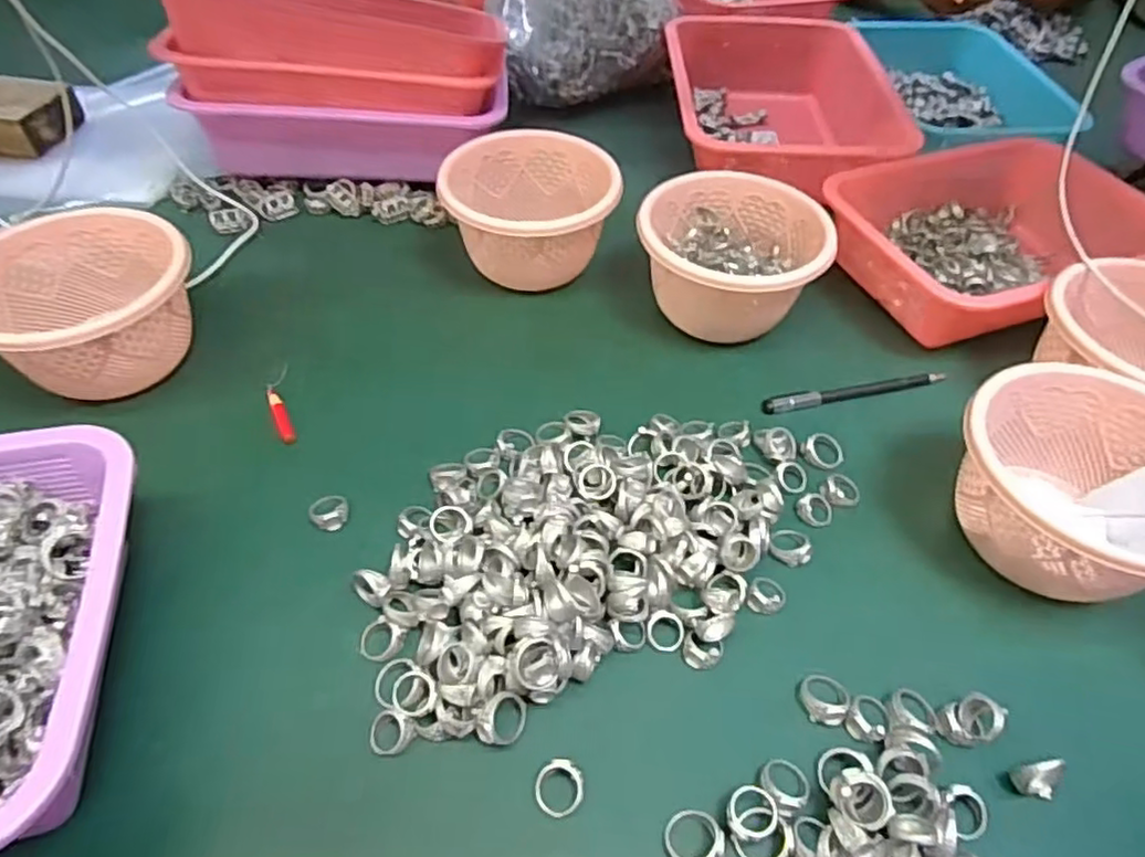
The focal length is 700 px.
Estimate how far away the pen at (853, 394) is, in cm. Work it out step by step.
Edges: (761, 408), (944, 374)
Actual span parallel to the image plane ~ 14.4 cm
Span in pixels = sqrt((944 - 761)**2 + (408 - 374)**2) = 186 px
Distance from the camera = focal length * actual span / span in pixels = 700 * 14.4 / 186 = 54.2 cm
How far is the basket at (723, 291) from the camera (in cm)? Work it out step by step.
Edges: (637, 236), (837, 236)
Actual span parallel to the image plane ~ 16.4 cm
Span in pixels = 837 - 637 = 200 px
Distance from the camera = focal length * actual span / span in pixels = 700 * 16.4 / 200 = 57.4 cm
